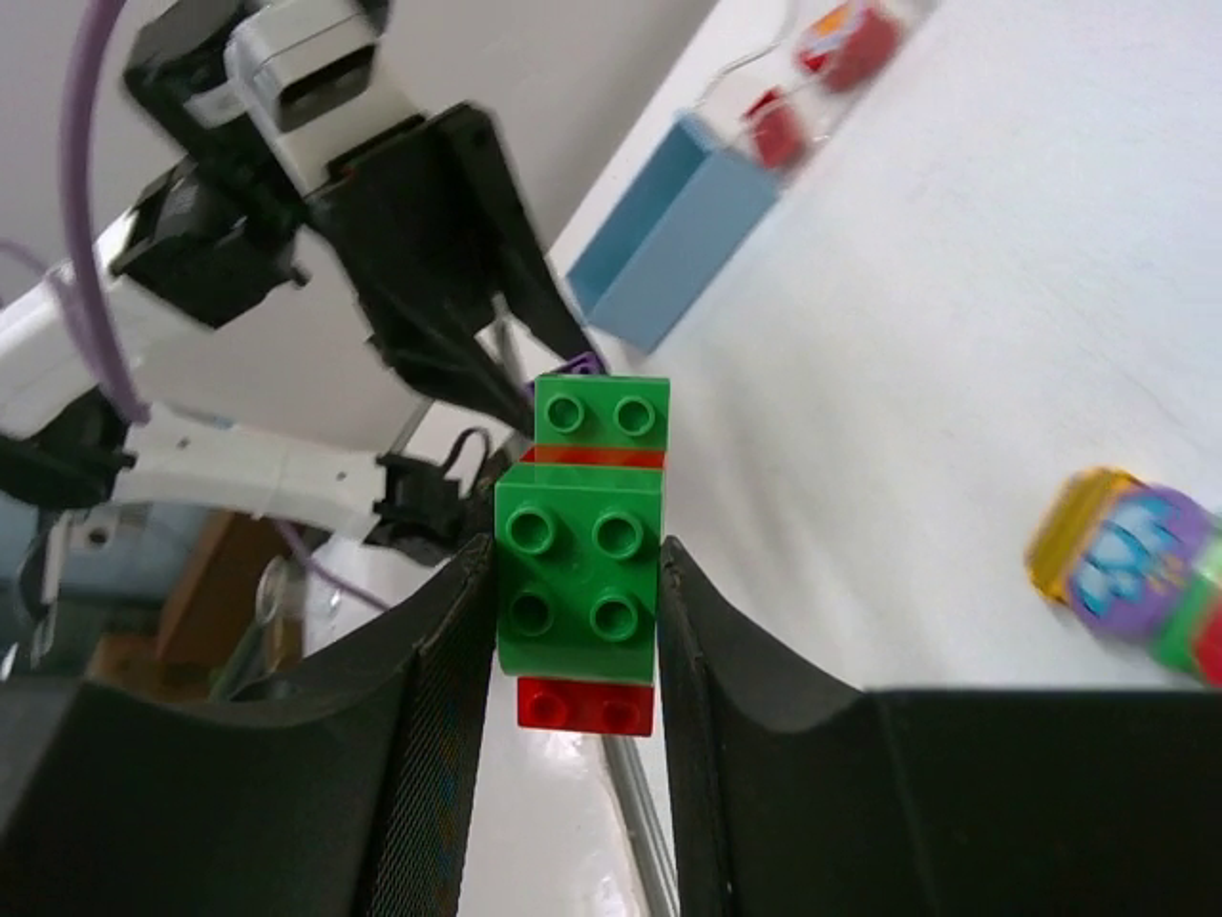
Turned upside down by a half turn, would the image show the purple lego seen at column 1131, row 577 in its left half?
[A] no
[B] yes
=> [B] yes
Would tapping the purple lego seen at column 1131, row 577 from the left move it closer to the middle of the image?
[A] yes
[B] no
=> [B] no
